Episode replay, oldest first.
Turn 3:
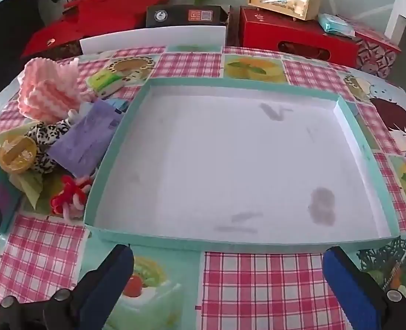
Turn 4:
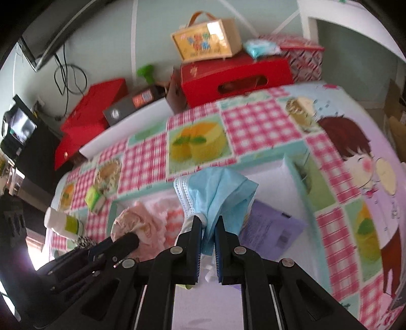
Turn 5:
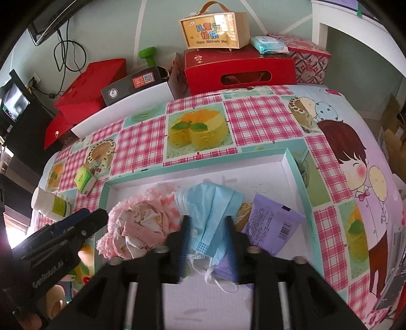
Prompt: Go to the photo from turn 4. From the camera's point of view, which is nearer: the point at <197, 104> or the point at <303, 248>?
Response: Should be the point at <303, 248>.

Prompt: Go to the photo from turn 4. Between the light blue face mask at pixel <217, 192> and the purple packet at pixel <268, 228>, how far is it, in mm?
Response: They're about 70 mm apart.

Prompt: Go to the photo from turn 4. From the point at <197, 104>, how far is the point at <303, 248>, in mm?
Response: Around 404 mm, point to point.

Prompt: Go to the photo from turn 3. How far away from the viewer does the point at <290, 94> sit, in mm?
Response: 300 mm.

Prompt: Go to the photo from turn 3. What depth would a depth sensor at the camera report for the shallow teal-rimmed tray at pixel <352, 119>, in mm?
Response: The camera is 252 mm from the shallow teal-rimmed tray at pixel <352, 119>.

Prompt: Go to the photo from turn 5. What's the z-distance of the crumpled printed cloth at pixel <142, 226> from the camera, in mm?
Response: Depth: 153 mm.

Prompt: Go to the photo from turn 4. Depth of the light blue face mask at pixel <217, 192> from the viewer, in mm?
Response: About 117 mm.

